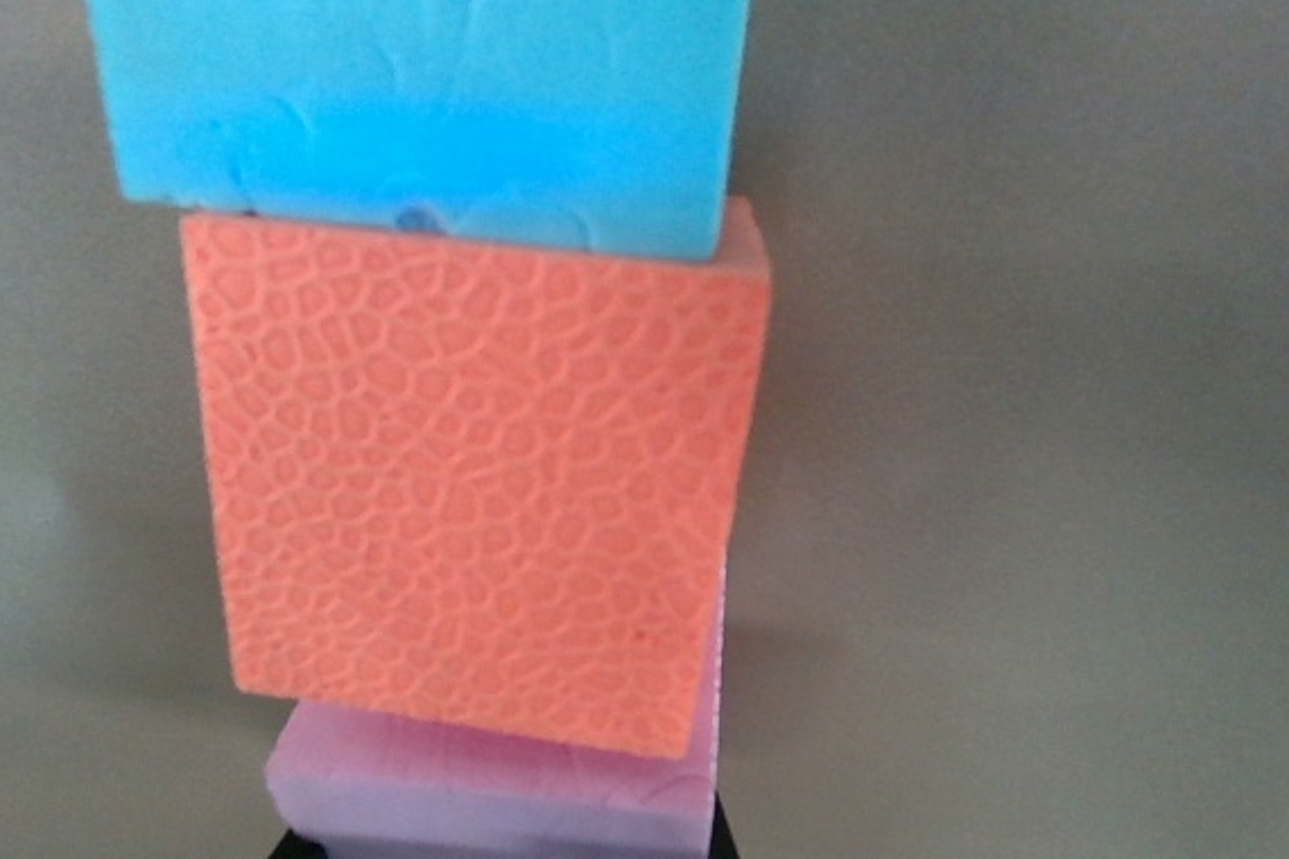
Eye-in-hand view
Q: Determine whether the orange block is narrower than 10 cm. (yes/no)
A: Yes.
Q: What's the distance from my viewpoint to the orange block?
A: 9.4 cm.
